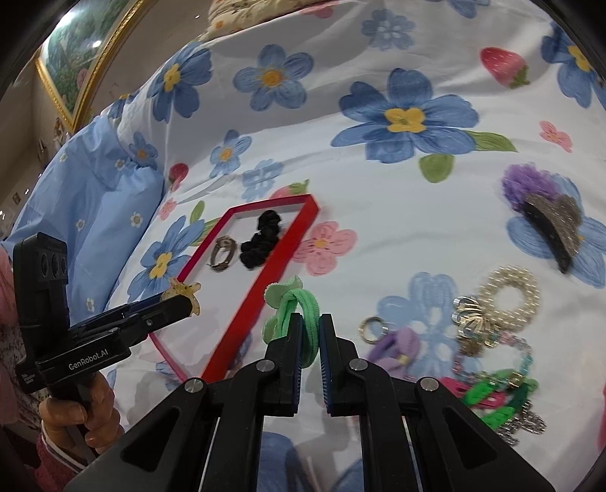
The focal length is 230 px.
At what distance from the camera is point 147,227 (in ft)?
2.110

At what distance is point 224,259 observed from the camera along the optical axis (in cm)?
37.4

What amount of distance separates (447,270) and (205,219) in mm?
477

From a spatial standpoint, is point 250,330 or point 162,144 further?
point 162,144

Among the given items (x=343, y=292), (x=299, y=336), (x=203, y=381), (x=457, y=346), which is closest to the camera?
(x=203, y=381)

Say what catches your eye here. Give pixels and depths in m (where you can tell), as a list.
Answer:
- purple pom (523, 186)
- green hair tie (292, 310)
- clip (187, 292): 0.179 m
- blue pillow (87, 197)

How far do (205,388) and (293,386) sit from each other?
0.096 feet

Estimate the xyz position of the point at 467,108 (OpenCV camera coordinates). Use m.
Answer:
(0.295, -0.280, 0.285)

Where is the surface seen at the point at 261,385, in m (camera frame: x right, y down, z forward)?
(-0.016, 0.042, 0.068)

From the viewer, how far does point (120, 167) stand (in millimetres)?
641

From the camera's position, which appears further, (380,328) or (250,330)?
(250,330)

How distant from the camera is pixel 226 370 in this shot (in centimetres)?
21.8

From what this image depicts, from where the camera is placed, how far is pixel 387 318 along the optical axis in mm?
189

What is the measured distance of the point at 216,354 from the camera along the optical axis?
0.685ft

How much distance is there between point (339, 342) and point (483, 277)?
0.160 metres

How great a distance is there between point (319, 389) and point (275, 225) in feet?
0.711

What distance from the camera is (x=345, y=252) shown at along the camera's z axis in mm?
257

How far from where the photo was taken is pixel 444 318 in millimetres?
165
